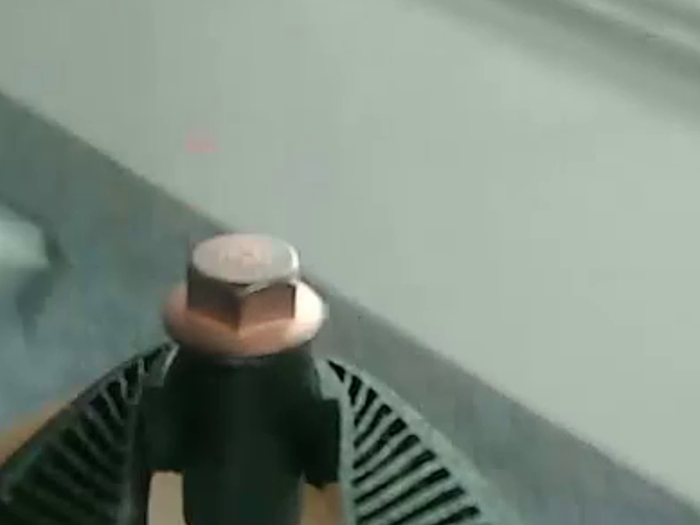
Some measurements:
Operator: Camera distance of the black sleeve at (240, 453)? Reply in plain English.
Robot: The camera sees the black sleeve at (240, 453) at a depth of 113 millimeters.
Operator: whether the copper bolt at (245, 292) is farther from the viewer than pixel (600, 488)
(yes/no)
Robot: no
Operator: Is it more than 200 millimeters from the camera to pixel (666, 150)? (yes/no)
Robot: yes
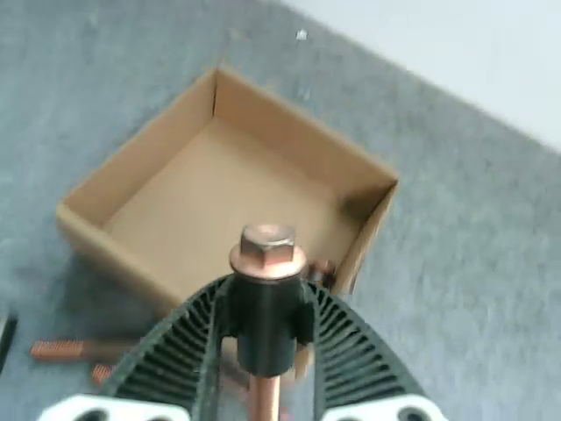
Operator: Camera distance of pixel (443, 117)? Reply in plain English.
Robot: The camera sees pixel (443, 117) at a depth of 381 millimeters.
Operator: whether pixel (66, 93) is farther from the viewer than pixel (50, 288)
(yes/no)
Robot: yes
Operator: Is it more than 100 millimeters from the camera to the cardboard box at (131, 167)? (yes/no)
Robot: yes
